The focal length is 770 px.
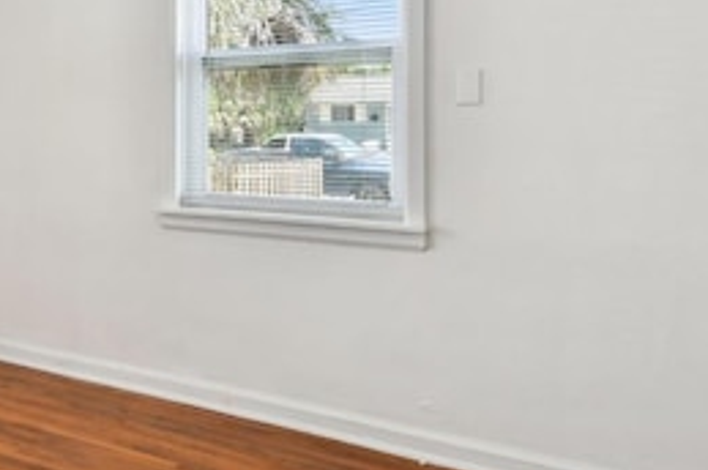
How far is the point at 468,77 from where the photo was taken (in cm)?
285

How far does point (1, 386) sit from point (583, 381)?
239cm

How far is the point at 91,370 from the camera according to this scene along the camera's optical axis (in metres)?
3.59

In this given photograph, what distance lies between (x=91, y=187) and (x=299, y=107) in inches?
43.2

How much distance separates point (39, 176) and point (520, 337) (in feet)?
7.37

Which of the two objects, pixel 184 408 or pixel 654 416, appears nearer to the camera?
pixel 654 416

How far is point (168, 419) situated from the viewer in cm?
324

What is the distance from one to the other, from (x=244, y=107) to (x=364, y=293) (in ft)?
3.02

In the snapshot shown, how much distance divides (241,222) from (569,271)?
3.97ft

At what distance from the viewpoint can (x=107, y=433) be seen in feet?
9.98

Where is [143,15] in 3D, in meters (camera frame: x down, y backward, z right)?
(-0.99, -3.28, -0.94)

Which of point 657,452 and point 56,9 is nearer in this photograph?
point 657,452

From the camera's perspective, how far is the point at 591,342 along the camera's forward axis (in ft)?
9.38

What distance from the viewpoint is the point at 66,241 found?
11.7 feet

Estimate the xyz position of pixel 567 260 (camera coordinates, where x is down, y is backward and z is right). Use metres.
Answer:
(0.06, -2.84, 0.66)

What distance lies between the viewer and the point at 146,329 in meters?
3.47

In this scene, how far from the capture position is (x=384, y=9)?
9.83 feet

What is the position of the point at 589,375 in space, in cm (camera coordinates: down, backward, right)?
(43, -288, 71)

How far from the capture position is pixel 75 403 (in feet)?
10.9

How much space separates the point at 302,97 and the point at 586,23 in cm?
106
